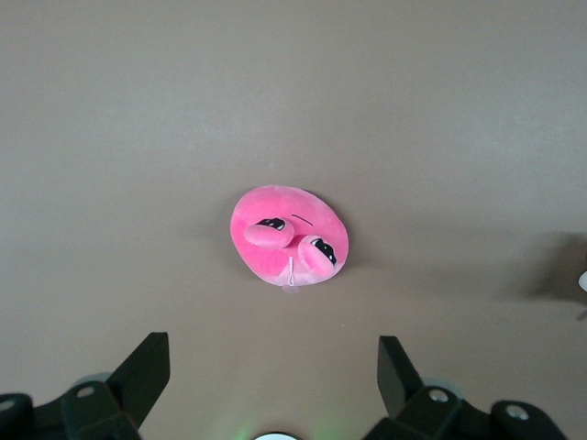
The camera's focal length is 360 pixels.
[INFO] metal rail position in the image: Not in frame
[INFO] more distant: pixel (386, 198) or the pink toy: pixel (386, 198)
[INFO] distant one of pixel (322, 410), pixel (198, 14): pixel (322, 410)
